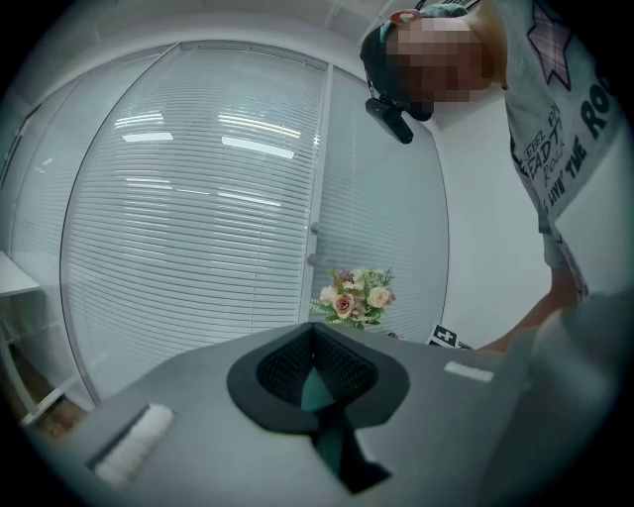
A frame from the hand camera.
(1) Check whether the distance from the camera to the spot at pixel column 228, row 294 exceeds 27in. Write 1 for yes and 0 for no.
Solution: 0
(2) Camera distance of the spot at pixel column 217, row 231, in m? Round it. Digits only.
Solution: 0.42
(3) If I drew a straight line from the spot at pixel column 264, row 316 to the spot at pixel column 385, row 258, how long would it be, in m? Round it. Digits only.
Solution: 0.57
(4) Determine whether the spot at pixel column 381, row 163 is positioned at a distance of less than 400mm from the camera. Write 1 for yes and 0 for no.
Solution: 0
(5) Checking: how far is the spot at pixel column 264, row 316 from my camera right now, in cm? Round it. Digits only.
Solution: 47
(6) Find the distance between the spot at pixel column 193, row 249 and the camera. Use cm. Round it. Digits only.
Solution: 39
